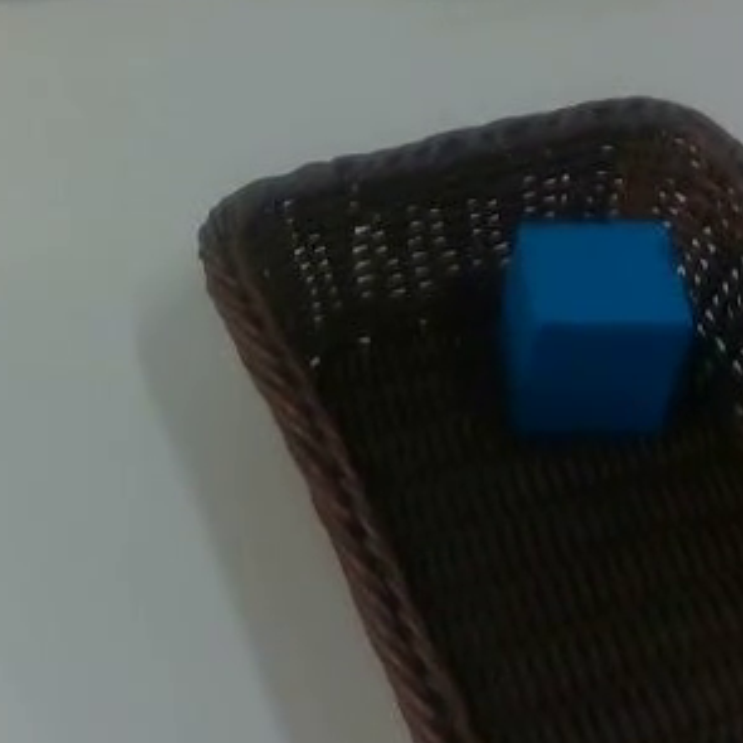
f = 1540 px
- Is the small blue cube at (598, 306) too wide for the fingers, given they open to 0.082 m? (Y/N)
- N.
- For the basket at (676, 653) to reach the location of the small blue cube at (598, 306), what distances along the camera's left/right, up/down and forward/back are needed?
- Left by 0.018 m, up by 0.108 m, forward by 0.019 m.
